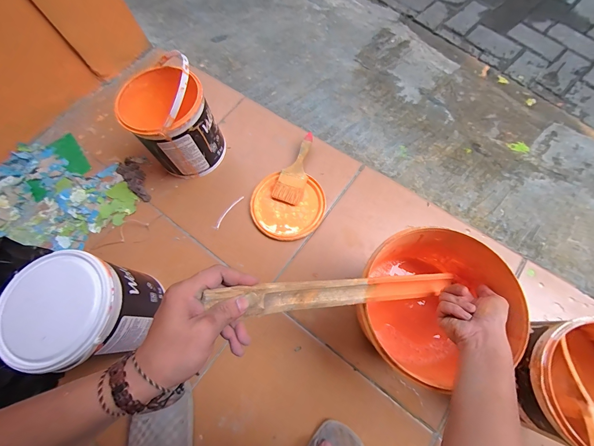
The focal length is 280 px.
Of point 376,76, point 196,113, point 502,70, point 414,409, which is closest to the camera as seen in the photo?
point 414,409

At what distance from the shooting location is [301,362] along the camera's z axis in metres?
0.542

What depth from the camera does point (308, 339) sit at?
552mm

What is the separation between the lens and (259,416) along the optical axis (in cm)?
51.8

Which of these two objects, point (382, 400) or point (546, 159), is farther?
point (546, 159)

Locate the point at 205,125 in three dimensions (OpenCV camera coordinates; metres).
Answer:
(-0.202, -0.216, 0.612)

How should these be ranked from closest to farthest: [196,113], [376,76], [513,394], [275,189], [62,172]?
[513,394]
[196,113]
[275,189]
[62,172]
[376,76]

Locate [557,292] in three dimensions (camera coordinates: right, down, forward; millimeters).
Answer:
(531, 141, 563)

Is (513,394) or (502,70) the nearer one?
(513,394)

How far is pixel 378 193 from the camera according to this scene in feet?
2.172

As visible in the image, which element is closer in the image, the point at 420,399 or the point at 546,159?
the point at 420,399

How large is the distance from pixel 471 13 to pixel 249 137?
1192mm

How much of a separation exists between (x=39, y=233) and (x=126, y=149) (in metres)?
0.299

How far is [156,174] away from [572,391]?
887 mm

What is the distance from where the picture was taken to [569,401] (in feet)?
1.243

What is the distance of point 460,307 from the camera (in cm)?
37.9

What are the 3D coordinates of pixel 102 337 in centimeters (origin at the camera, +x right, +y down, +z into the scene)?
(-29.6, 17.5, 42.0)

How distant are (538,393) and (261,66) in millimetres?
996

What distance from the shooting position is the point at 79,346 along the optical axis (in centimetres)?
40.3

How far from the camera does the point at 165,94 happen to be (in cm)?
66.3

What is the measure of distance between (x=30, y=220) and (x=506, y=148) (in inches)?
51.21

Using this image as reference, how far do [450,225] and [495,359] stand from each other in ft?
1.136

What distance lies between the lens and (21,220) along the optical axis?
70.8cm
